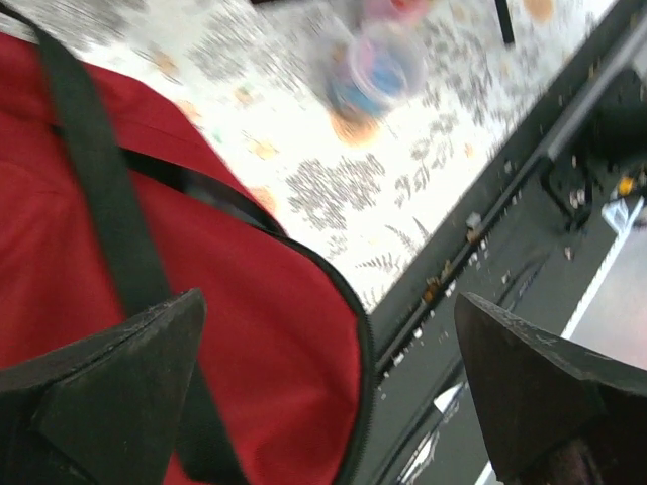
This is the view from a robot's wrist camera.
Of the surface at column 576, row 312 and the surface at column 331, row 335, which has the smaller depth? Answer in JSON. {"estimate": "surface at column 331, row 335"}
For the surface at column 506, row 464 and the surface at column 51, row 97, whose distance to the camera is larger? Answer in JSON. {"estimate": "surface at column 51, row 97"}
Straight-line distance, the surface at column 613, row 206 to the bag at column 2, row 233, in cm? Answer in JSON. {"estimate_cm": 50.5}
